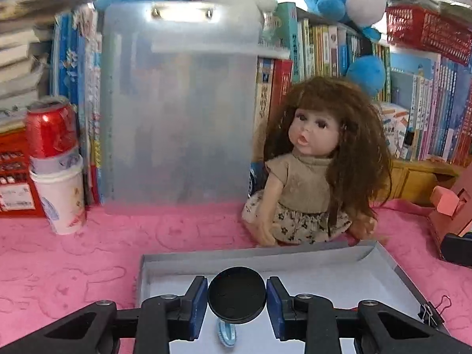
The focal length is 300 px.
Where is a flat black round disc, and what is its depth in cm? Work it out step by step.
Location: (236, 294)
Edges: (237, 266), (237, 324)
Size in the image = 324 - 266 = 58 px
True size: about 3.3 cm
Distance = focal length * true size / size in the image = 300 * 3.3 / 58 = 17.1 cm
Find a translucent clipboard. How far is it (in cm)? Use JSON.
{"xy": [177, 109], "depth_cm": 40.2}
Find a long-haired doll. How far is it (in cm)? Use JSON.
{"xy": [313, 172], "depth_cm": 38.6}
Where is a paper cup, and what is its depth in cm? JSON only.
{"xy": [56, 164], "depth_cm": 30.9}
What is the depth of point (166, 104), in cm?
39.7
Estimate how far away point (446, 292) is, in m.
0.339
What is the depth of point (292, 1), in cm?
37.1
